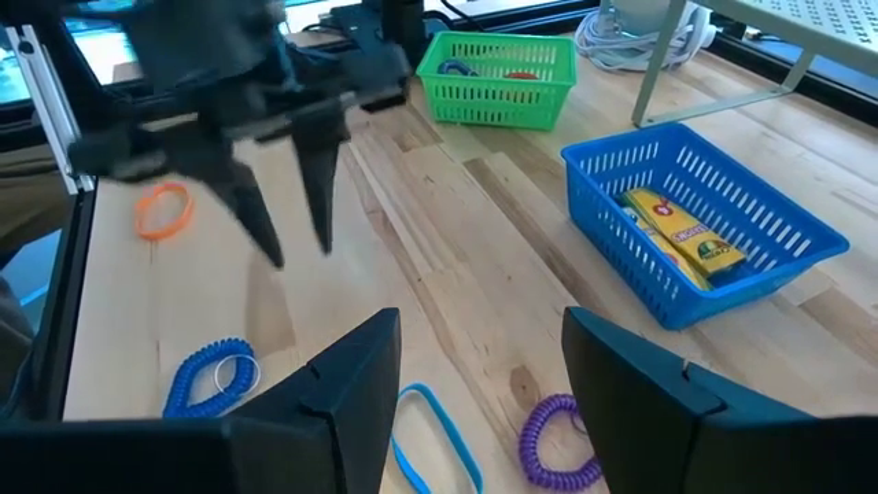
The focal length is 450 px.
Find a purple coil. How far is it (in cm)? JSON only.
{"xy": [543, 412], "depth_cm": 24.2}
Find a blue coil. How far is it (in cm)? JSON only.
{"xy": [229, 347], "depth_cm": 27.6}
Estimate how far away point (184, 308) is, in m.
0.306
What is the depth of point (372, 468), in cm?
7.9
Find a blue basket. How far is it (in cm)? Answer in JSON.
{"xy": [660, 158], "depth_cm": 36.6}
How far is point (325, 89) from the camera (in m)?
0.248
